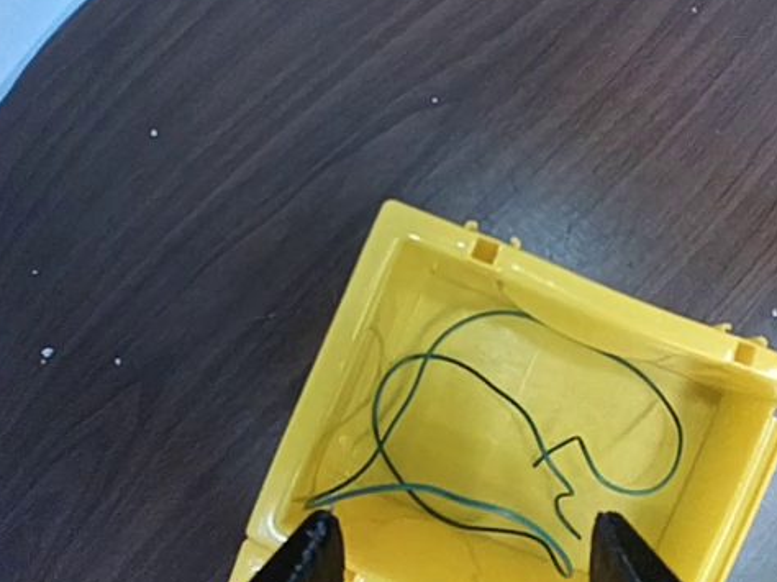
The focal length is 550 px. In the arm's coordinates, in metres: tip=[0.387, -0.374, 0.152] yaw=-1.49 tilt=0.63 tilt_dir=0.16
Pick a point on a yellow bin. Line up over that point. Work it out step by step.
Yellow bin: at (422, 574)
Where the gripper would land: (483, 444)
Gap right in the image ≈ -0.018 m
Gap up in the image ≈ -0.038 m
Image right, in the arm's axes = (cos(yaw), sin(yaw)) = (cos(-1.49), sin(-1.49)) = (0.081, -0.997)
Image up, in the arm's axes = (-sin(yaw), cos(yaw)) = (0.997, 0.081)
Move = gap right × image right + gap up × image up = -0.018 × (0.081, -0.997) + (-0.038) × (0.997, 0.081) = (-0.039, 0.015) m
New position = tip + move = (0.387, -0.374) + (-0.039, 0.015) = (0.348, -0.359) m
Distance to move = √((-0.039)² + 0.015²) = 0.042 m
Lined up before the move (within 0.02 m)? 0.042 ≥ 0.02, so no
